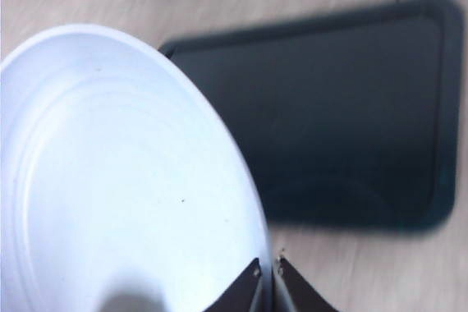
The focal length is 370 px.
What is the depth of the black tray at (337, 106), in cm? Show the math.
Real size ≈ 16.5 cm
Edges: (309, 19), (343, 225)
Size in pixels = √((343 - 309)² + (225 - 19)²) = 209 px
Depth = focal length · real size / size in pixels = 370 · 16.5 / 209 = 29.2 cm
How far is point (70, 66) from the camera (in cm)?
16.5
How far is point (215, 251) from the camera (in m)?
0.16
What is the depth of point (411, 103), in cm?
25.5
